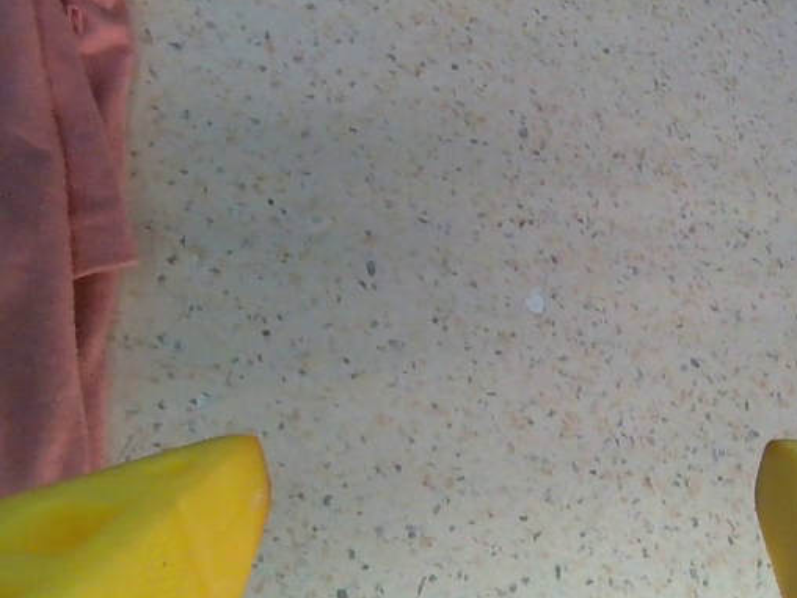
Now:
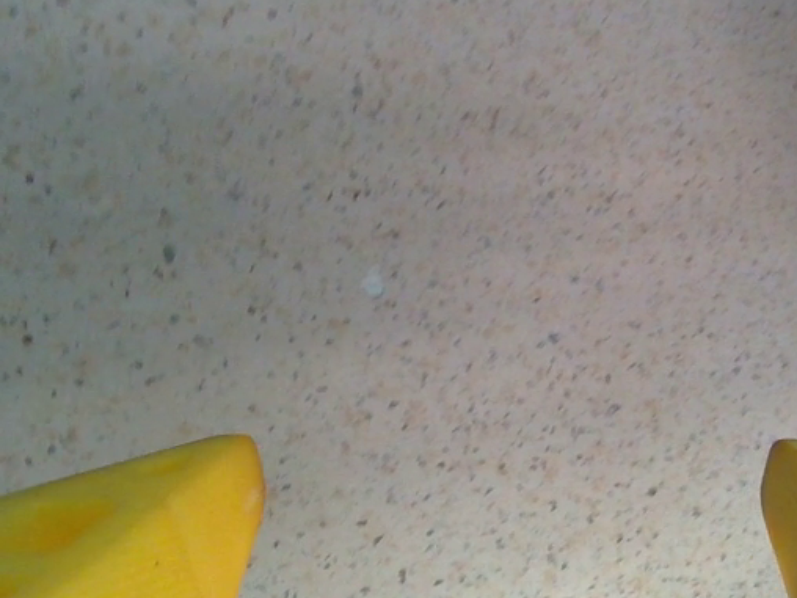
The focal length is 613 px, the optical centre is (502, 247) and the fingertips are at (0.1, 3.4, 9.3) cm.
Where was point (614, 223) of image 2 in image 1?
[752, 257]
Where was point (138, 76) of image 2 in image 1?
[351, 119]
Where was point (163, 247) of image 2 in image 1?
[367, 262]
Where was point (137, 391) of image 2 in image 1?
[344, 383]
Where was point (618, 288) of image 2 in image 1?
[757, 319]
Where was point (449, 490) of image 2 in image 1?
[600, 497]
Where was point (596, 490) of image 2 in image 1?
[736, 512]
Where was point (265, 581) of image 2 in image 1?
[442, 560]
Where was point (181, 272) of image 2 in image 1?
[380, 283]
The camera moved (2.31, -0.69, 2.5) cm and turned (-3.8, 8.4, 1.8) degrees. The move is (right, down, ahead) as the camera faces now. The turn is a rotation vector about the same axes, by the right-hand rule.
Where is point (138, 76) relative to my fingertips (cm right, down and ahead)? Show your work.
Match in image 1: (351, 119)
Lens distortion: small
With the camera's turn undone = (351, 119) rotated by (3.8, -8.4, -1.8) degrees = (243, 75)
Parallax in x = 243 - 138 = 105 px
Pixels from centre = 243 - 502 = -259 px
Depth = (focal length * move right - pixels from centre * move ahead) / parallax = (613 * 2.31 - (-259) * 2.5) / 105 = (1416.03 - (-647.5)) / 105 = 2063.53 / 105 = 19.7 cm
Right of the camera = (x - centre x) * depth / focal length = (138 - 502) * 19.7 / 613 = -11.7 cm
Down from the camera = (y - centre y) * depth / focal length = (76 - 247) * 19.7 / 613 = -5.5 cm
Offset = (right, down, depth) - fingertips = (-11.7, -5.5, 19.7) - (0.1, 3.4, 9.3) = (-11.8, -8.9, 10.4) cm
Would closing now pinch that exact spot? no
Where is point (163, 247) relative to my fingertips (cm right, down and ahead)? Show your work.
Match in image 1: (367, 262)
Lens distortion: small
With the camera's turn undone = (367, 262) rotated by (3.8, -8.4, -1.8) degrees = (269, 227)
Parallax in x = 269 - 163 = 106 px
Pixels from centre = 269 - 502 = -233 px
Depth = (focal length * move right - pixels from centre * move ahead) / parallax = (613 * 2.31 - (-233) * 2.5) / 106 = (1416.03 - (-582.5)) / 106 = 1998.53 / 106 = 18.9 cm
Right of the camera = (x - centre x) * depth / focal length = (163 - 502) * 18.9 / 613 = -10.5 cm
Down from the camera = (y - centre y) * depth / focal length = (247 - 247) * 18.9 / 613 = 0.0 cm
Offset = (right, down, depth) - fingertips = (-10.5, 0.0, 18.9) - (0.1, 3.4, 9.3) = (-10.6, -3.4, 9.6) cm
Would closing now pinch that exact spot? no
